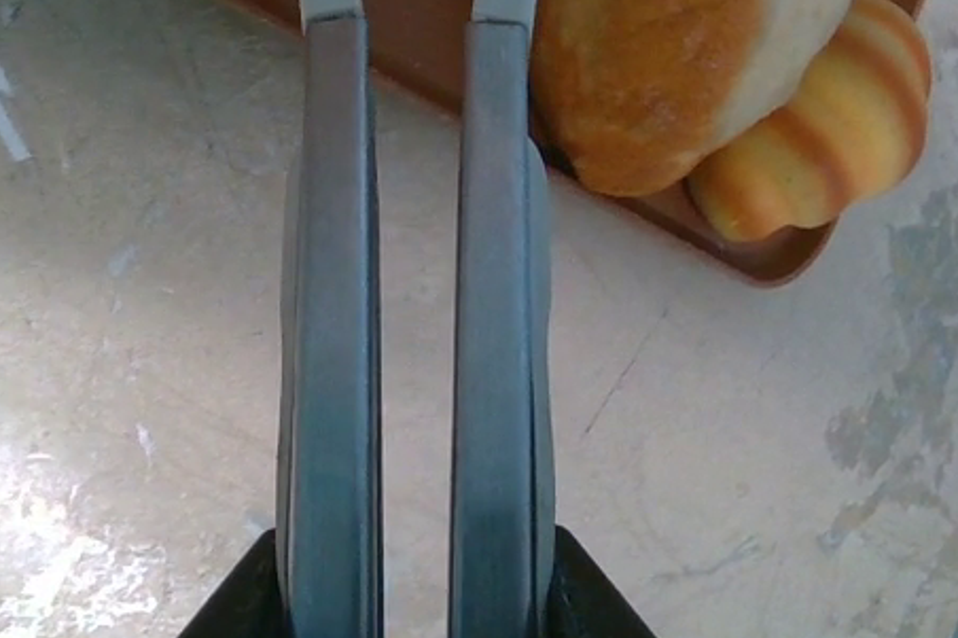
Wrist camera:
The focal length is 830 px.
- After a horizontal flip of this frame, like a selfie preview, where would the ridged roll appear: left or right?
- Left
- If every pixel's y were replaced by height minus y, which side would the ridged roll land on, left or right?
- Right
